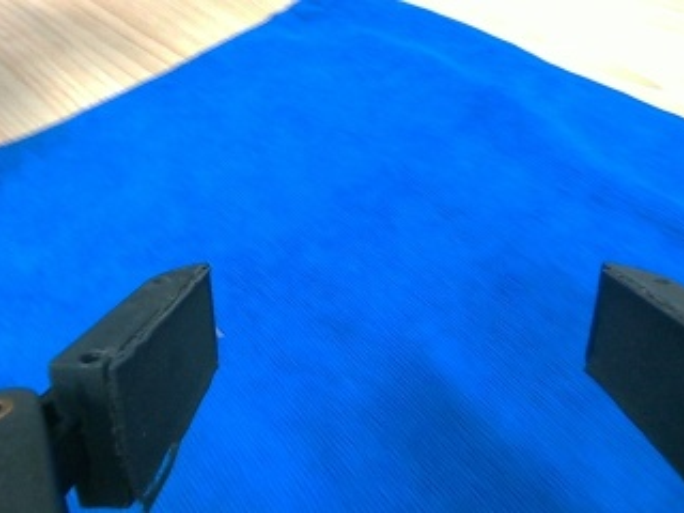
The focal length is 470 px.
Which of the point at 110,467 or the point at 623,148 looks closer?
the point at 110,467

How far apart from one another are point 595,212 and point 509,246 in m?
0.041

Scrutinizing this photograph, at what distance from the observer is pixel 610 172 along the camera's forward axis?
0.197 meters

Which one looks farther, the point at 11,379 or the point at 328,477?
the point at 11,379

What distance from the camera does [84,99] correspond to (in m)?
0.258

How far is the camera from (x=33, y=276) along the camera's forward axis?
0.185m

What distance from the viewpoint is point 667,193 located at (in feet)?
0.614

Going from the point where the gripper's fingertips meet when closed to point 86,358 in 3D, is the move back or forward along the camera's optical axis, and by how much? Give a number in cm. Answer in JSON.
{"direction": "back", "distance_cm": 4.7}

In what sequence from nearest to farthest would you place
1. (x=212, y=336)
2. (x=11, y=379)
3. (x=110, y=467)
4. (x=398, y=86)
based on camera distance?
(x=110, y=467), (x=212, y=336), (x=11, y=379), (x=398, y=86)

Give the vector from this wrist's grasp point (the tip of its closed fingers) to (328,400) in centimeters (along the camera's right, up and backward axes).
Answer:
(-1.8, -3.9, -3.6)

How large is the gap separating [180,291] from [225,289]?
0.305 feet

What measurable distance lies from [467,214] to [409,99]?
80 millimetres

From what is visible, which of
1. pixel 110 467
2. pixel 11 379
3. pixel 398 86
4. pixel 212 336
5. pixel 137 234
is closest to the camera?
pixel 110 467

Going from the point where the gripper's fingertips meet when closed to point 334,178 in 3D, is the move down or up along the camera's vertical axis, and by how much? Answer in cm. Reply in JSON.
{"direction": "up", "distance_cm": 4.1}

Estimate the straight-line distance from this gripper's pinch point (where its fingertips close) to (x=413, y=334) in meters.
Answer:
0.052

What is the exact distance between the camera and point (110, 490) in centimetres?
6.7

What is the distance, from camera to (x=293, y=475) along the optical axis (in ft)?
0.449

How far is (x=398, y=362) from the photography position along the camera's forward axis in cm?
15.3

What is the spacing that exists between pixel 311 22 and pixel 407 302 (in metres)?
0.208

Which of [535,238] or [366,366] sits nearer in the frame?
[366,366]

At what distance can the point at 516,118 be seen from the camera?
0.221 meters

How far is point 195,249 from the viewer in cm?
18.8

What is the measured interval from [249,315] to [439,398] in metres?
0.072

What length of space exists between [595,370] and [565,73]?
7.91 inches

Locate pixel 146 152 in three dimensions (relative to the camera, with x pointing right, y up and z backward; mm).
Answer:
(-92, 49, -224)

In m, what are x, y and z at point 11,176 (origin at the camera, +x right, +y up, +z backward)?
(-0.152, 0.037, -0.219)

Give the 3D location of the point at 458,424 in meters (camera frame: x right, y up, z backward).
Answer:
(0.035, -0.051, -0.140)
